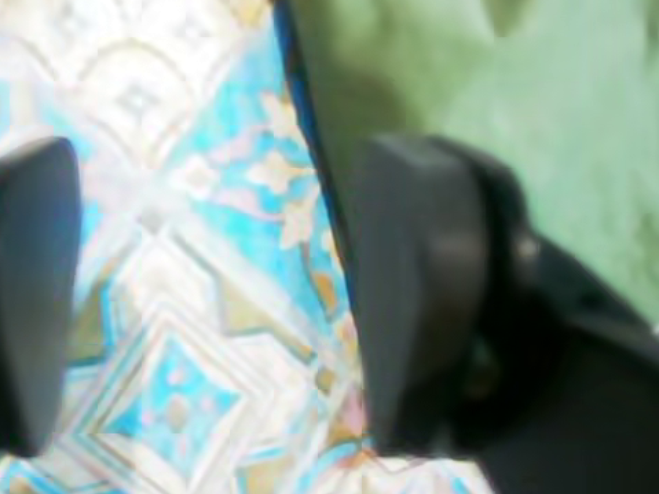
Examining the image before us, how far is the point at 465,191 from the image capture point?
0.295 ft

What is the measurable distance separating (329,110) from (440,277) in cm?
14.8

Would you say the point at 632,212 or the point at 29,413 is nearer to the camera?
the point at 29,413

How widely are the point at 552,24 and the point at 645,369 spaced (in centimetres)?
20.7

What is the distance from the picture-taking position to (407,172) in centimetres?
9.4

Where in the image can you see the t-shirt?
[586,72]

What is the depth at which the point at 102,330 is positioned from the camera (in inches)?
7.73

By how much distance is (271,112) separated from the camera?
23.0 cm

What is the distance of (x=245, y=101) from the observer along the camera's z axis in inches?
8.89

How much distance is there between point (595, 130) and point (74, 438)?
0.200 metres

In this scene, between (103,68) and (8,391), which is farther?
(103,68)

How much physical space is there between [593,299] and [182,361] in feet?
0.477

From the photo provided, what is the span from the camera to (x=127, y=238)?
0.202 m

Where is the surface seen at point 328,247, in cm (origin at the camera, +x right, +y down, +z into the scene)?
(-0.1, 0.0, 23.9)

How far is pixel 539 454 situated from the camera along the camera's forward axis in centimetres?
8.7

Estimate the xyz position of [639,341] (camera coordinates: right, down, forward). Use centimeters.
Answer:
(3.0, 0.9, 7.6)

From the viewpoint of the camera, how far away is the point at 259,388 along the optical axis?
222 mm

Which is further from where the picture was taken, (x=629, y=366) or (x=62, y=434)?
(x=62, y=434)
